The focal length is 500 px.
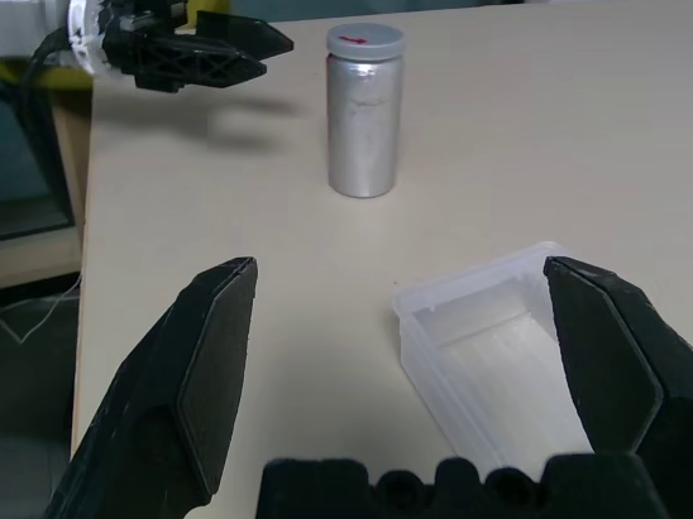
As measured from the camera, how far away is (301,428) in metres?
0.221

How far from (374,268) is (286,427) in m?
0.110

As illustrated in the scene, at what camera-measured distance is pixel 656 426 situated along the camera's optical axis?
0.078m

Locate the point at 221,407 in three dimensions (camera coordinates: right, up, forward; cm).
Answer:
(-2.3, -2.7, 9.2)

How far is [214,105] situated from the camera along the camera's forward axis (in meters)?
0.481

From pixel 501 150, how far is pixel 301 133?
0.168 meters

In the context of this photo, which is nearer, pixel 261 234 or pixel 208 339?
pixel 208 339

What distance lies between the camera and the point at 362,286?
0.286 metres

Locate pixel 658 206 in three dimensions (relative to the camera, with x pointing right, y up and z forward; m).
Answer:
(0.206, 0.035, 0.322)

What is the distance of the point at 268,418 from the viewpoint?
0.226m

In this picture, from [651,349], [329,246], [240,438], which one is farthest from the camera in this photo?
[329,246]

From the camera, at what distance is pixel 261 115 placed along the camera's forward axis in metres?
0.460

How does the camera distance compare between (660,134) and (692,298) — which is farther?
(660,134)

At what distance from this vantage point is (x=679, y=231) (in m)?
0.302

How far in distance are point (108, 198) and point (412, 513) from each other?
36.5cm

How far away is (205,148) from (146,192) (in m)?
0.069

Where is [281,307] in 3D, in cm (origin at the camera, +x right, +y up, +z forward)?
(-3.6, -2.6, 27.6)

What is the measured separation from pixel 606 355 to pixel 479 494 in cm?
4.9

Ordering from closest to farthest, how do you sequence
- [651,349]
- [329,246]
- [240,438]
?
[651,349] < [240,438] < [329,246]

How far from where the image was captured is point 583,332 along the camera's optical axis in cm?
10.2

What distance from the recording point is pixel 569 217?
31.9cm

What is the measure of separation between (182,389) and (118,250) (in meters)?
0.274

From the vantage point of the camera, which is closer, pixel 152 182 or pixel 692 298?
pixel 692 298
